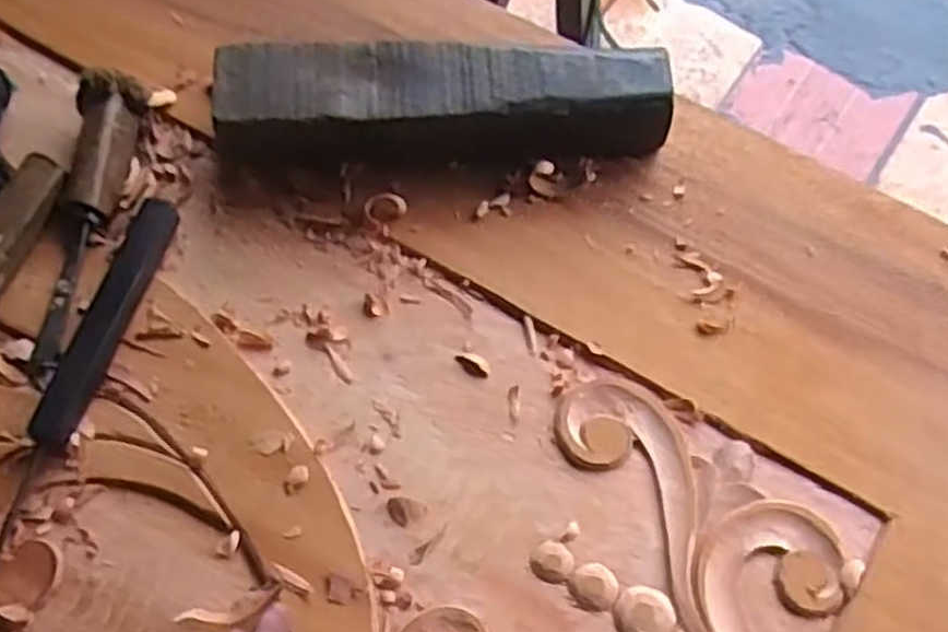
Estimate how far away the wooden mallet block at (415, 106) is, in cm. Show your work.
Edges: (212, 97), (675, 97)
Actual size ≈ 27.2 cm
Apparent size = 675 - 212 = 463 px
Focal length ≈ 860 px
Depth = focal length * actual size / apparent size = 860 * 27.2 / 463 = 50.5 cm
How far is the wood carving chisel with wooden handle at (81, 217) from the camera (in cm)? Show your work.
Edges: (106, 70), (49, 381)
Actual size ≈ 17.8 cm
Apparent size = sqrt((106 - 49)^2 + (381 - 70)^2) = 316 px
Depth = focal length * actual size / apparent size = 860 * 17.8 / 316 = 48.4 cm
